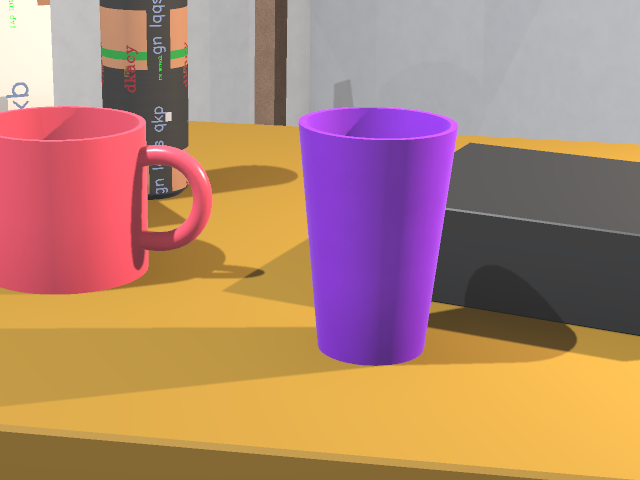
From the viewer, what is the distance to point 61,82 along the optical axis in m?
3.829

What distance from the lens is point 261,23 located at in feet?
11.101

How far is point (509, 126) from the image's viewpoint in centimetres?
387.6

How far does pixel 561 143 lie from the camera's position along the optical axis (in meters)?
0.994

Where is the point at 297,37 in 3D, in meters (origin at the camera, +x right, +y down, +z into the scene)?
(-0.075, -0.677, 4.408)

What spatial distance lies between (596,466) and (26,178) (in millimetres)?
306

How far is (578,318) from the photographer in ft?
2.030

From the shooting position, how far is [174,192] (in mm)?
821

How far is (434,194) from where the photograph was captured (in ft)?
1.803

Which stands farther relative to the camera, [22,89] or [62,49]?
[62,49]

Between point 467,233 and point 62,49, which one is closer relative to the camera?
point 467,233

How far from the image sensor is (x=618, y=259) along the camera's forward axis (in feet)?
1.979

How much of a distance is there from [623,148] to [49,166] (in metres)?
0.502

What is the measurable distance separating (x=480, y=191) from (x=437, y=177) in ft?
0.396

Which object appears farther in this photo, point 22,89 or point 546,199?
point 22,89

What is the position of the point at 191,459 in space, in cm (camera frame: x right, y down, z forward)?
(-4.8, 8.2, 49.5)

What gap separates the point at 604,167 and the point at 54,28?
10.625 feet
